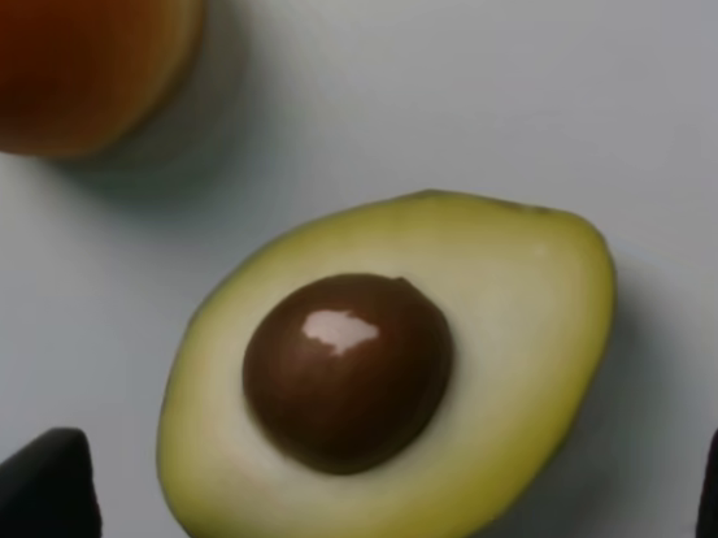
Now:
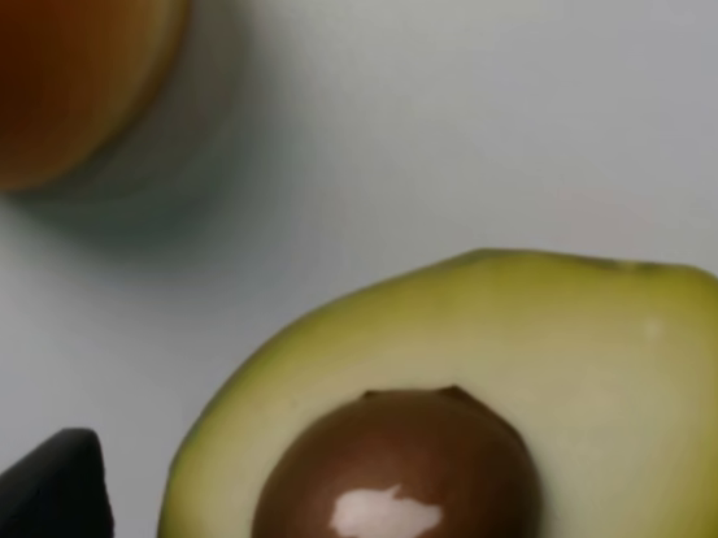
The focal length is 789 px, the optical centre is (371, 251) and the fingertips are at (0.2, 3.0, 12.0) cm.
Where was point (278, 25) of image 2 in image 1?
[272, 40]
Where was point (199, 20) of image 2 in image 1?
[210, 36]
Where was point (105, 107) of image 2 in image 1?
[138, 96]
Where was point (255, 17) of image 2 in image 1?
[254, 34]
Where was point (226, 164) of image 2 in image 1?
[230, 146]
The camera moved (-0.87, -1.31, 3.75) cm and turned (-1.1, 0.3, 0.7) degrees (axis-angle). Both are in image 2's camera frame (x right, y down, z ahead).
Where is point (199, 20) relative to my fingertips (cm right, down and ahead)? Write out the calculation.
Match in image 1: (210, 36)
Lens distortion: small, but the parallax is too slight for a reliable depth
Depth ≈ 14.6 cm
Right of the camera = (x - centre x) * depth / focal length = (199 - 371) * 14.6 / 789 = -3.2 cm
Down from the camera = (y - centre y) * depth / focal length = (20 - 251) * 14.6 / 789 = -4.3 cm
Offset = (right, down, depth) - fingertips = (-3.2, -4.3, 14.6) - (0.2, 3.0, 12.0) = (-3.4, -7.3, 2.6) cm
Between the fingers? no
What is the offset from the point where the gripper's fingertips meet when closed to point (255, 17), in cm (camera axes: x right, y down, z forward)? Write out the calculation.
Match in image 1: (254, 34)
Lens distortion: small, but the parallax is too slight for a reliable depth
Depth ≈ 14.5 cm
Right of the camera = (x - centre x) * depth / focal length = (255 - 371) * 14.5 / 789 = -2.1 cm
Down from the camera = (y - centre y) * depth / focal length = (17 - 251) * 14.5 / 789 = -4.3 cm
Offset = (right, down, depth) - fingertips = (-2.1, -4.3, 14.5) - (0.2, 3.0, 12.0) = (-2.3, -7.3, 2.5) cm
Between the fingers? no
